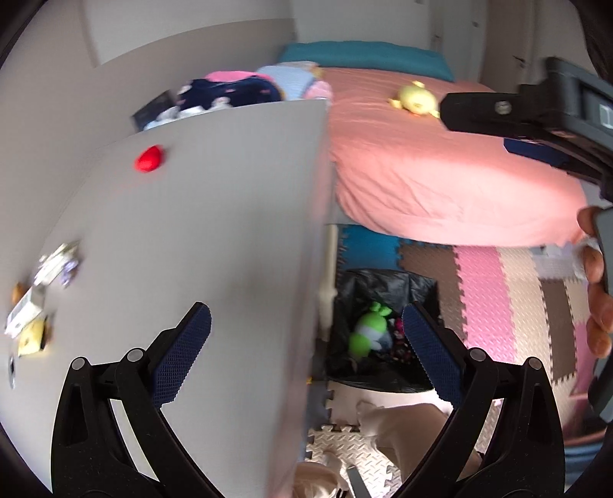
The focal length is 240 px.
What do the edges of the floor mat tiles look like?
The floor mat tiles have zigzag, interlocking edges.
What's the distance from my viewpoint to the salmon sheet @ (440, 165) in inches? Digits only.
27.3
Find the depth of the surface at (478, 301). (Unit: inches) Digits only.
32.4
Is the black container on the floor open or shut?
The black container is open at the top.
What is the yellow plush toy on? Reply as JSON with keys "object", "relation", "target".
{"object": "yellow plush toy", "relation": "on", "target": "bed"}
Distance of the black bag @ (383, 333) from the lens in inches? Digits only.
29.3
